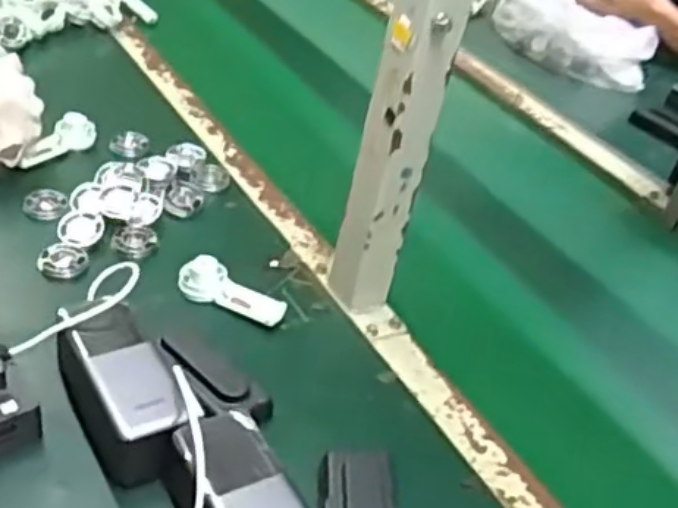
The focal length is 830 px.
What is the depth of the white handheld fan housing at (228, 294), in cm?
67.9
